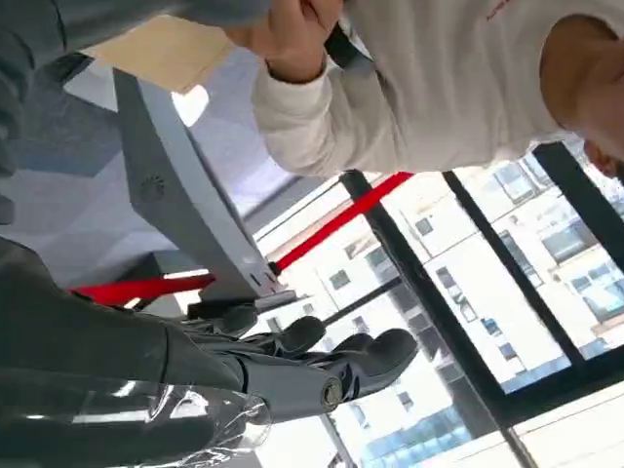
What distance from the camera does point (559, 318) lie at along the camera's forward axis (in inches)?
115.63

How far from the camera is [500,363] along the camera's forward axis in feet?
10.28

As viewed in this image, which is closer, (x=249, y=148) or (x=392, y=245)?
(x=249, y=148)

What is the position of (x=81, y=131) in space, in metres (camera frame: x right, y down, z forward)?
(-0.967, -0.431, 1.734)

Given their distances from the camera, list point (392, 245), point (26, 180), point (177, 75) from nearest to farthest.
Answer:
point (177, 75)
point (26, 180)
point (392, 245)

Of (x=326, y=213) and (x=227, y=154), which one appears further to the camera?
(x=326, y=213)

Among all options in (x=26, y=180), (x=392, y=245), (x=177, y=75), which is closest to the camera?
(x=177, y=75)

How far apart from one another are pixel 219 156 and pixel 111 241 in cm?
96.5

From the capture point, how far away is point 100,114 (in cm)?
171.4

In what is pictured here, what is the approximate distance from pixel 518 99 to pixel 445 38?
6.30 inches

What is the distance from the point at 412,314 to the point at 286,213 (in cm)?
149.7

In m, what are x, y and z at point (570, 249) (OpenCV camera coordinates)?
(1.779, 0.104, 2.929)

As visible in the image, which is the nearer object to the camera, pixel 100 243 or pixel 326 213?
pixel 100 243

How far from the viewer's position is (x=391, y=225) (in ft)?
11.87

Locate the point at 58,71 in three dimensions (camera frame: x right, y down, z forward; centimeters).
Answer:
(-86.0, -55.2, 140.1)

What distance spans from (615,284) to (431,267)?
3.981 feet

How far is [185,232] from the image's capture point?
130.2 cm

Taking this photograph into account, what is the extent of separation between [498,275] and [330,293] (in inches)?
60.64

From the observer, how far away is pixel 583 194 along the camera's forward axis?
281.7 centimetres

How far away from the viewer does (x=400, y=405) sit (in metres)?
3.59

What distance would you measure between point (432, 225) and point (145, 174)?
2596 millimetres

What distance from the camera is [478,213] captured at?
10.616 ft

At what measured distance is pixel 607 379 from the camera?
107.22 inches
